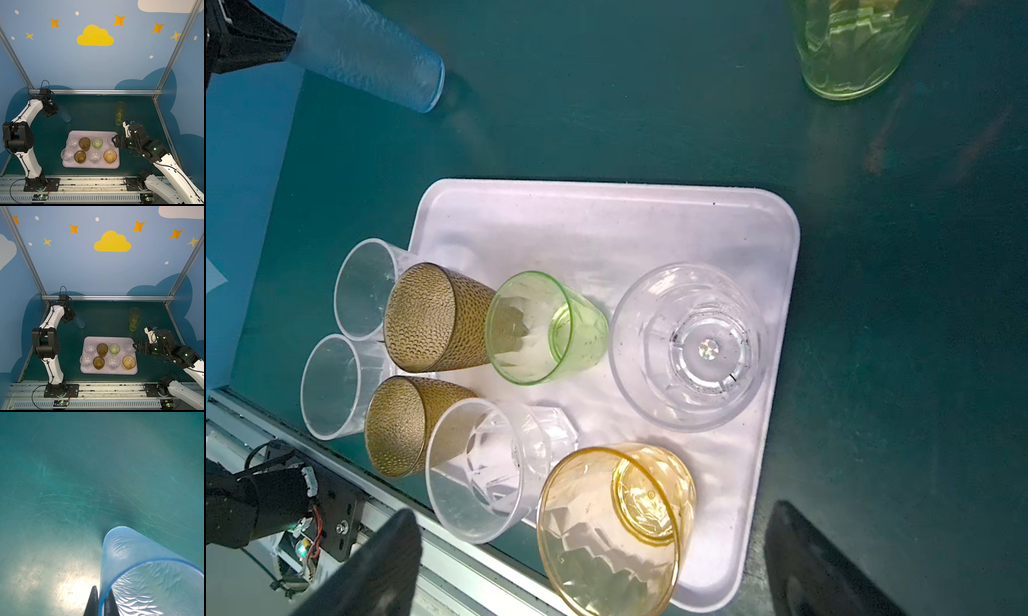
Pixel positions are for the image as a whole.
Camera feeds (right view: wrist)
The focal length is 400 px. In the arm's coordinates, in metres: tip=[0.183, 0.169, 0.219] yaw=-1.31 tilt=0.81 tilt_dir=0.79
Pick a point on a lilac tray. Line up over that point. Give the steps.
Lilac tray: pixel (597, 221)
Going straight down, the gripper lands at: (720, 437)
Gap right in the image ≈ -0.090 m
Gap up in the image ≈ 0.166 m
Image right, in the arm's axes = (cos(yaw), sin(yaw)) = (cos(-1.31), sin(-1.31)) = (0.258, -0.966)
Image up, in the arm's axes = (-sin(yaw), cos(yaw)) = (0.966, 0.258)
Move = gap right * image right + gap up * image up = -0.090 * (0.258, -0.966) + 0.166 * (0.966, 0.258) = (0.137, 0.130) m
Goal = tip + move = (0.183, 0.169) + (0.137, 0.130) = (0.320, 0.299) m
Distance to move = sqrt(0.137^2 + 0.130^2) = 0.189 m
Lined up to begin with (within 0.02 m)? 0.189 >= 0.02, so no
